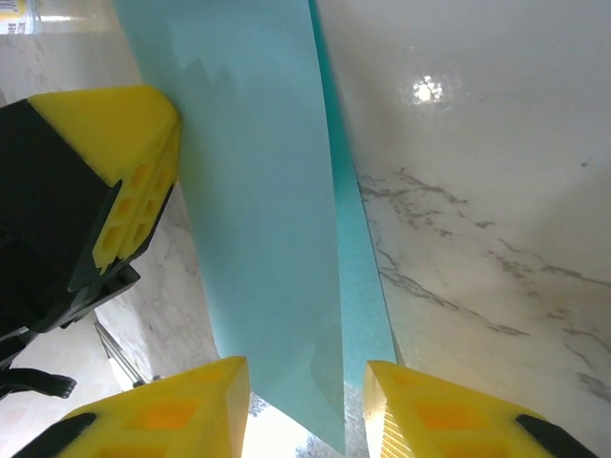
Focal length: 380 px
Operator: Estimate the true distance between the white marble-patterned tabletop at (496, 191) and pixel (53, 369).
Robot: Around 76.7 centimetres
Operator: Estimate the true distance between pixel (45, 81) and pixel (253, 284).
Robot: Around 26.4 centimetres
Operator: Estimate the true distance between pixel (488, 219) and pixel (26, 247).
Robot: Around 12.5 centimetres
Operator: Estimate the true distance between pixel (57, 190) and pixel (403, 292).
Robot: Around 10.1 centimetres
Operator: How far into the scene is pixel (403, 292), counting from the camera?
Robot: Around 8.9 centimetres
